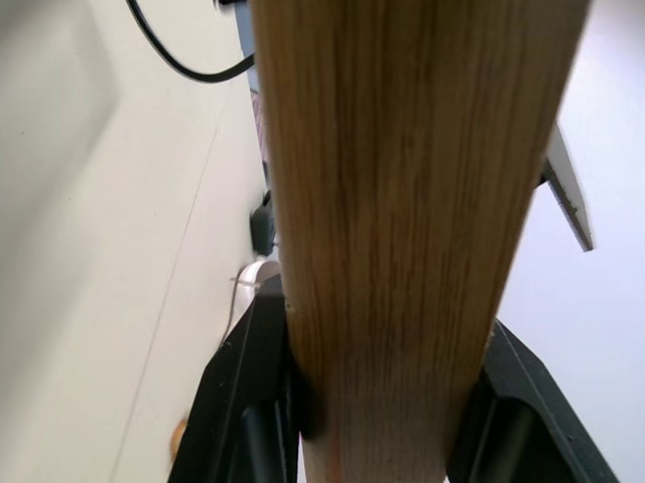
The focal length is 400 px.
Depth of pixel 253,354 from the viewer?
approx. 65 millimetres
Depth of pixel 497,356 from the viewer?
approx. 66 millimetres
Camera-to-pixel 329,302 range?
approx. 55 millimetres
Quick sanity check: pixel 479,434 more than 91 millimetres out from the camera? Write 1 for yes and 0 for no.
0
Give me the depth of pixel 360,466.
approx. 73 millimetres
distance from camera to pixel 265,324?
approx. 70 millimetres
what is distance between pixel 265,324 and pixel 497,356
approx. 39 millimetres
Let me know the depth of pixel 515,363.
approx. 65 millimetres
